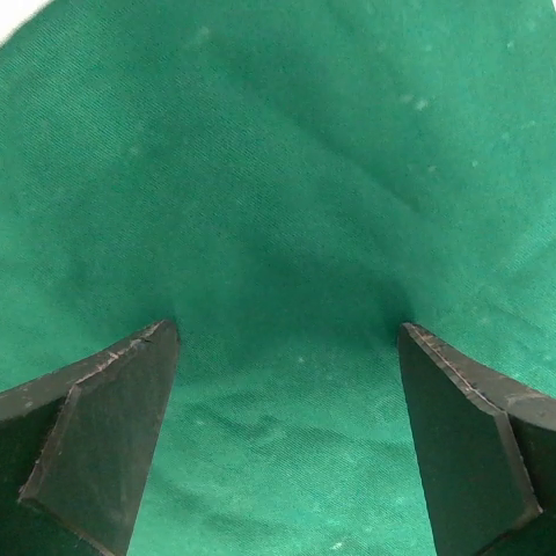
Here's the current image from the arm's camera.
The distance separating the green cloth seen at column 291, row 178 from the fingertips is 0.049 m.
